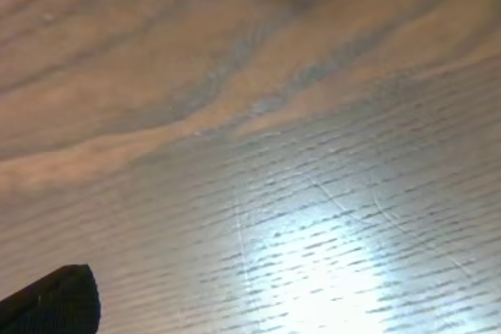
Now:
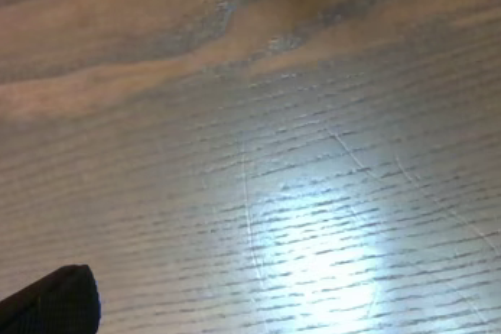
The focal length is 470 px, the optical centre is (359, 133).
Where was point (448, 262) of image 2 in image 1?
[431, 292]
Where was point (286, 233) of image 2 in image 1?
[280, 276]
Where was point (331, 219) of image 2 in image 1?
[321, 259]
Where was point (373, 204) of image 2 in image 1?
[358, 243]
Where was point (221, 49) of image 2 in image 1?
[210, 115]
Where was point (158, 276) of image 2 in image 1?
[164, 326]
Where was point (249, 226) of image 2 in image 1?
[246, 272]
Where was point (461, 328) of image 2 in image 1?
out of view
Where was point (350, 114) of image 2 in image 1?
[329, 164]
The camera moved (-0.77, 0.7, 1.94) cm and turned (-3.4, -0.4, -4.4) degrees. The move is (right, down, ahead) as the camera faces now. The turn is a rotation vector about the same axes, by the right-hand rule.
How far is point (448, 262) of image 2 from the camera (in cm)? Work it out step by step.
Match in image 1: (431, 292)
Lens distortion: small
Without the rotation = (431, 292) rotated by (3.4, 0.4, 4.4) degrees = (422, 267)
Disparity in x = 422 − 448 = -26 px
Pixels from centre = 422 − 359 = 63 px
Depth = (focal length × move right − pixels from centre × move ahead) ÷ disparity = (470 × (-0.77) − 63 × 1.94) ÷ (-26) = (-361.9 − 122.22) ÷ (-26) = -484.12 ÷ (-26) = 18.6 cm
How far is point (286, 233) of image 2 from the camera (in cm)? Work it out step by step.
Match in image 1: (280, 276)
Lens distortion: small
Without the rotation = (280, 276) rotated by (3.4, 0.4, 4.4) degrees = (275, 240)
Disparity in x = 275 − 286 = -11 px
Pixels from centre = 275 − 359 = -84 px
Depth = (focal length × move right − pixels from centre × move ahead) ÷ disparity = (470 × (-0.77) − (-84) × 1.94) ÷ (-11) = (-361.9 − (-162.96)) ÷ (-11) = -198.94 ÷ (-11) = 18.1 cm
